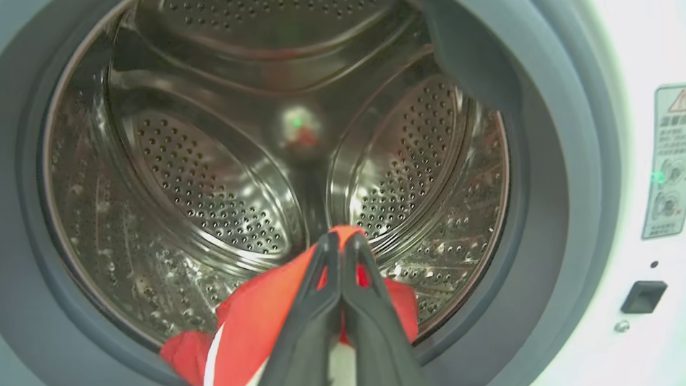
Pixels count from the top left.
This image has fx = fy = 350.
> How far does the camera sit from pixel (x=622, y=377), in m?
0.214
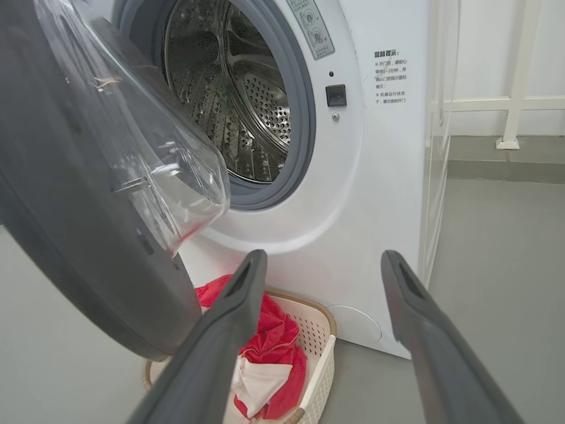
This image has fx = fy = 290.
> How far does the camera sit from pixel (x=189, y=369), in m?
0.062
